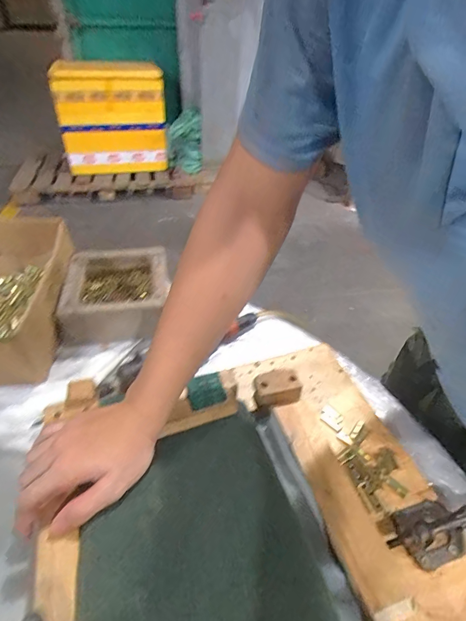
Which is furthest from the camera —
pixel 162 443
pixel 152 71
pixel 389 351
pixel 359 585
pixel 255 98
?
pixel 152 71

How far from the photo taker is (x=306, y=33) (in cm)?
23.6

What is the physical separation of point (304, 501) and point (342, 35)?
414 millimetres

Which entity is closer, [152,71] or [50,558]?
[50,558]

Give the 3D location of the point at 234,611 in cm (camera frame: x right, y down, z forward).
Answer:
(0.1, 24.4, 29.6)

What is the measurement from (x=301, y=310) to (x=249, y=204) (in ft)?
4.890

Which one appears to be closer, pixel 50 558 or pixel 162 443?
pixel 50 558

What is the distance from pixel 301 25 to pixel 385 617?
18.19 inches

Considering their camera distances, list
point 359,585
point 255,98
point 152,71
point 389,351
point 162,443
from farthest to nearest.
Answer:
point 152,71 → point 389,351 → point 162,443 → point 359,585 → point 255,98

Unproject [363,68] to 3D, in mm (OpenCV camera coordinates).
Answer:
(81, -151, 228)

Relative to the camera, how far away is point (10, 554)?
0.383 m

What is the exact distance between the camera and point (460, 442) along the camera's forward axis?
0.582 metres

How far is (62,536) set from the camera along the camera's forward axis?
34.3 cm

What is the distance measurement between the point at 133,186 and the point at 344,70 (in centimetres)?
273.4

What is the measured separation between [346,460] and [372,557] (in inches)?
4.61

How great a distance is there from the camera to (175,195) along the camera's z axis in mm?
2723

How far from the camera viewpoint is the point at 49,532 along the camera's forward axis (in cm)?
34.4

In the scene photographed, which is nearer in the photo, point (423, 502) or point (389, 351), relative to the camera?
point (423, 502)

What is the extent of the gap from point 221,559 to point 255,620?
0.051m

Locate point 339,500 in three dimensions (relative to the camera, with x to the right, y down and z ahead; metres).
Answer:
(0.113, 0.202, 0.388)

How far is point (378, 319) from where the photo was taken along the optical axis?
1.769 metres

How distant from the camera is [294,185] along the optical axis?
0.341 m

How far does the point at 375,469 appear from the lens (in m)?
0.448
